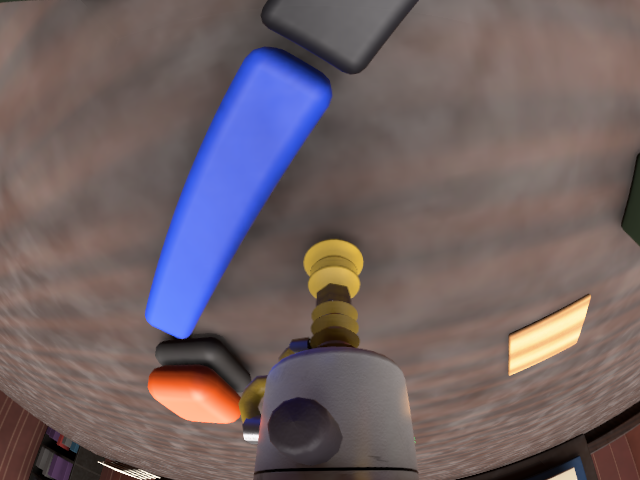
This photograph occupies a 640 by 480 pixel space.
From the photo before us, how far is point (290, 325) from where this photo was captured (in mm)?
158

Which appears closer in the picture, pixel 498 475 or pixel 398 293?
pixel 398 293

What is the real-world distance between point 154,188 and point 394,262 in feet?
0.358

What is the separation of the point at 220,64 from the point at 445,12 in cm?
7.6

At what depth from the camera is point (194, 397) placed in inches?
5.37

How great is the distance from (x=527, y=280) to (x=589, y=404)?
0.517 meters

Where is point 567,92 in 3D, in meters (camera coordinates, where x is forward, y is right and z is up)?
(0.079, 0.099, 0.059)

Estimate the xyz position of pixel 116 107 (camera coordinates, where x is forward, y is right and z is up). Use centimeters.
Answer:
(8.9, -7.9, 5.1)

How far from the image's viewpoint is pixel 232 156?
0.251 ft

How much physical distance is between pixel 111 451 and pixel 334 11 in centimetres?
124.0

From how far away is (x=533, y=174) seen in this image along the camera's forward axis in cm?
10.2

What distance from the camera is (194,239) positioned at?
0.093m

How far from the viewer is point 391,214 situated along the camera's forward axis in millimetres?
116

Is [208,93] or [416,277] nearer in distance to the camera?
[208,93]

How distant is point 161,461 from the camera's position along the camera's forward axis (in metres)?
0.549

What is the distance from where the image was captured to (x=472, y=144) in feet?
0.319

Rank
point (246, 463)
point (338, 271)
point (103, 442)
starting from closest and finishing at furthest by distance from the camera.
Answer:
1. point (338, 271)
2. point (246, 463)
3. point (103, 442)

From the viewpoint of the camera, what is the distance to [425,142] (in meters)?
0.098

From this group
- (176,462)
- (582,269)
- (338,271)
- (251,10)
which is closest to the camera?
(251,10)

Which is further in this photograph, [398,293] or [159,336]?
[159,336]

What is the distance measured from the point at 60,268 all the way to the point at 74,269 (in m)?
0.016

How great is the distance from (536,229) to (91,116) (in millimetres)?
205

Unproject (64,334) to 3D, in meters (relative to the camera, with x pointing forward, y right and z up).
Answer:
(0.192, -0.233, -0.086)
